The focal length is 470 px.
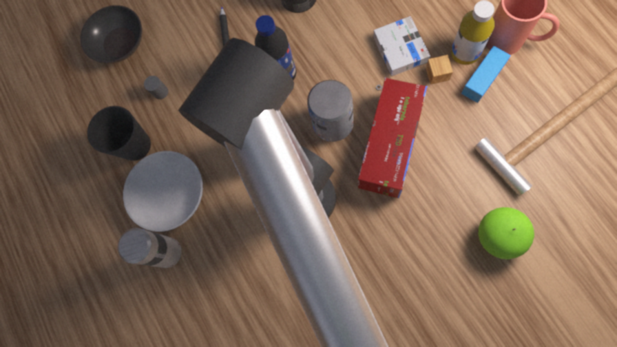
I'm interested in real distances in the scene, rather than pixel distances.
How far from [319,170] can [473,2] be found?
49.5 cm

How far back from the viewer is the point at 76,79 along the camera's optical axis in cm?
94.4

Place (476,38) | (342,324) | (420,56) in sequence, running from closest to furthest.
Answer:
(342,324)
(476,38)
(420,56)

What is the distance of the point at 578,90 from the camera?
2.722ft

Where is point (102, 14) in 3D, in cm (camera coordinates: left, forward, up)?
(41.4, 94.2, 31.8)

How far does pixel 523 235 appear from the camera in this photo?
70.9 centimetres

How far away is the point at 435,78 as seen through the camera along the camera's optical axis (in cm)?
83.9

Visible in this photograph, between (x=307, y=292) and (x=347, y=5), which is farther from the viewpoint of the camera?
(x=347, y=5)

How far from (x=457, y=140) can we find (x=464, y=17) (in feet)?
0.677

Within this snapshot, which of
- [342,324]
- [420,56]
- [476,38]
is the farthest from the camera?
[420,56]

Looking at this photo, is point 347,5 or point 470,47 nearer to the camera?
point 470,47

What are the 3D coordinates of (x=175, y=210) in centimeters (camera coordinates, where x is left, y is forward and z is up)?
(24.1, 84.9, -6.7)

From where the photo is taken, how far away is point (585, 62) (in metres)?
0.841

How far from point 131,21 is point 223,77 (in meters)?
0.650

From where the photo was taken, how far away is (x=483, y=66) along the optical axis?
0.823m

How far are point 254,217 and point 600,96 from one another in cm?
63.1

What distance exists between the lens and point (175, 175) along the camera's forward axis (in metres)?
0.866

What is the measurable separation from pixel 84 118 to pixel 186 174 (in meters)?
0.249

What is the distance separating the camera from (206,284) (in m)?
0.814

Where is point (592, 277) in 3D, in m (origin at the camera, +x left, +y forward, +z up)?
(-0.455, 0.752, -0.166)

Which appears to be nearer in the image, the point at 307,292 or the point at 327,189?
the point at 307,292

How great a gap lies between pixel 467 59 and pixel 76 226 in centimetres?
77.5

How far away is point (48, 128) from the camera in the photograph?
0.923 m
